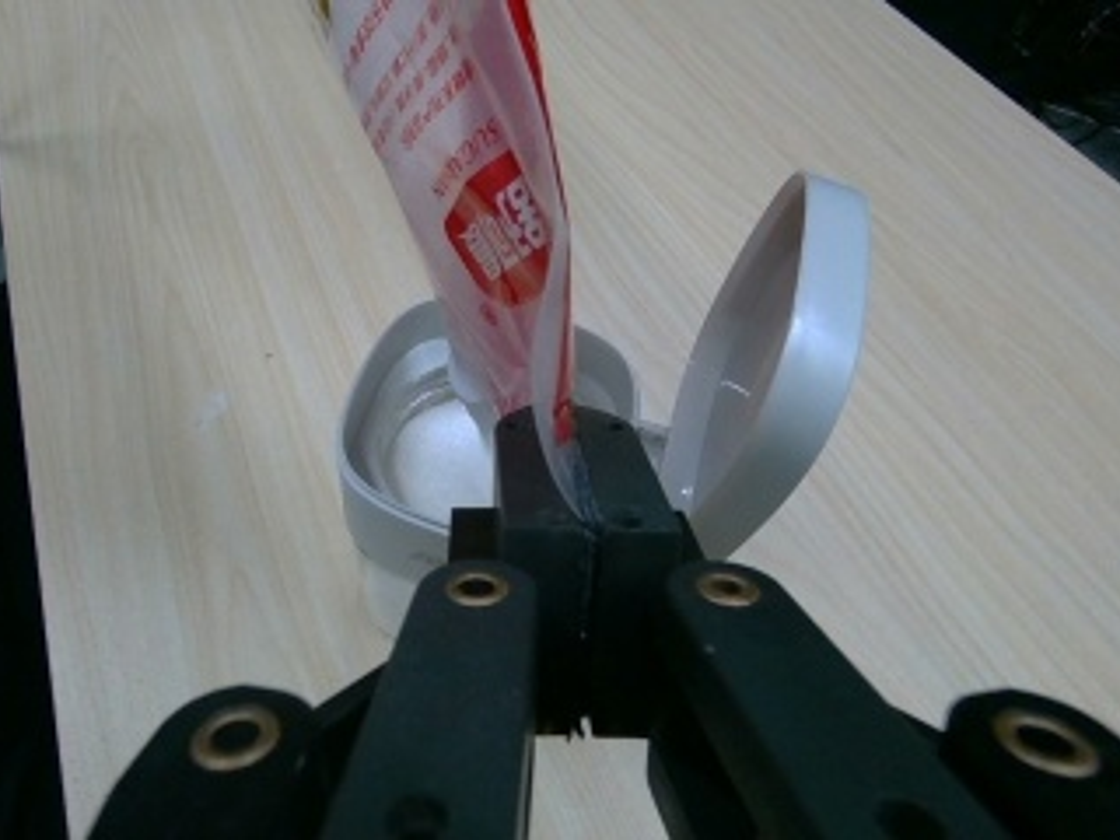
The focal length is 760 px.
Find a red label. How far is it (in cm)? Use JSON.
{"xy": [495, 218], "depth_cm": 12.1}
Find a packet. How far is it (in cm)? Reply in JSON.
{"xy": [460, 75], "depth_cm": 11.0}
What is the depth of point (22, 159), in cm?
39.4
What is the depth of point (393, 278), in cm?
36.5
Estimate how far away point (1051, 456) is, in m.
0.33
